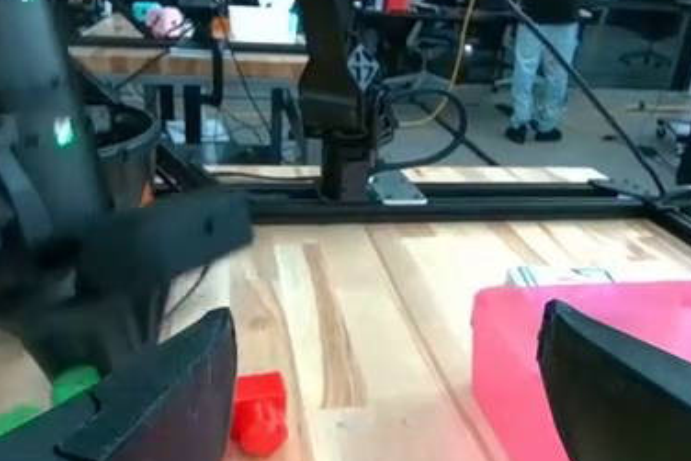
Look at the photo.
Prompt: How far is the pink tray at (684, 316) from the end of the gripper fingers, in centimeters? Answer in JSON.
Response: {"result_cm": 39.0}

